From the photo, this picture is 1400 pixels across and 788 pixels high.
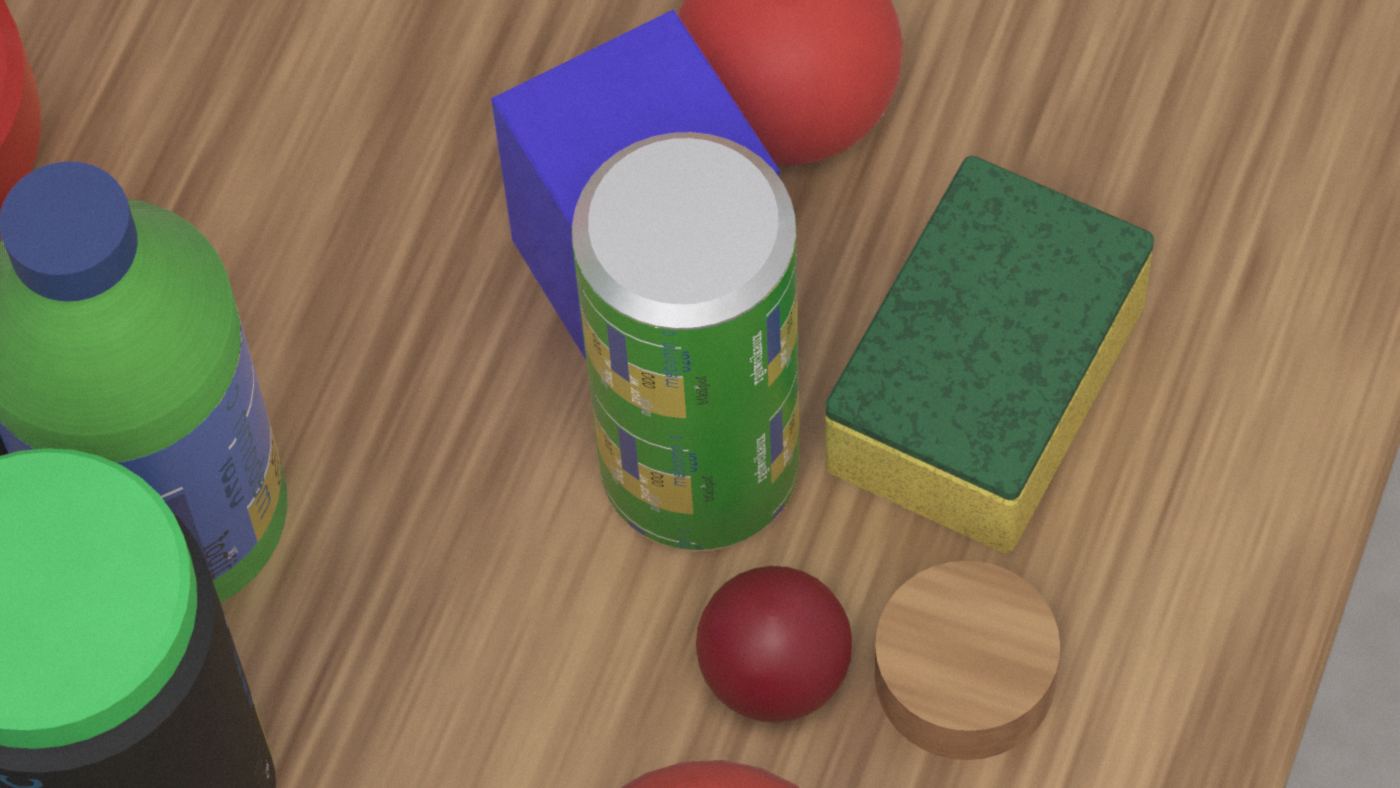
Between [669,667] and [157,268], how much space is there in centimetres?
18.3

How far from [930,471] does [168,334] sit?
20.4 cm

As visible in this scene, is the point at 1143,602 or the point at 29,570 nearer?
the point at 29,570

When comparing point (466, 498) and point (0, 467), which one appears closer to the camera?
point (0, 467)

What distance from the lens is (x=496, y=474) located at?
3.490 feet

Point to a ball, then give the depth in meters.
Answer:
(774,644), 0.998 meters

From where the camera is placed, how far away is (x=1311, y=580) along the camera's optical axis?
104.3 cm

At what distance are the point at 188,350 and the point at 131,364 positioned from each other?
0.015 metres

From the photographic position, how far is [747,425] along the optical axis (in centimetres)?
99.0

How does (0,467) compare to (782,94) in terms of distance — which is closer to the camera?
(0,467)

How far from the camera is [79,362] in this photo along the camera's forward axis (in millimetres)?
940

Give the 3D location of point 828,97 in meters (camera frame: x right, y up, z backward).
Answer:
(0.034, 0.079, -1.061)

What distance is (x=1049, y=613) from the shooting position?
1.019m

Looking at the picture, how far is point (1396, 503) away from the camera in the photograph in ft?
6.484

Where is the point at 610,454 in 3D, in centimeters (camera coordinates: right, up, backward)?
(-2.3, -1.5, -102.1)

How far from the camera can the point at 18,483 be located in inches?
35.84

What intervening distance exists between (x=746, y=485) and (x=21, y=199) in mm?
205

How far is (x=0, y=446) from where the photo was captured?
105.9 cm

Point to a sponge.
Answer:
(987, 353)
